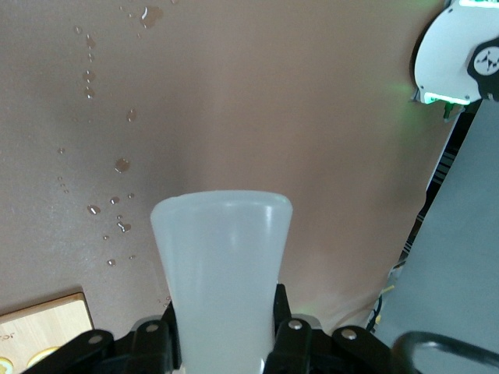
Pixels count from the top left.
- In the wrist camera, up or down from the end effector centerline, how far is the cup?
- up: 1.7 in
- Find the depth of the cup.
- 4.9 in
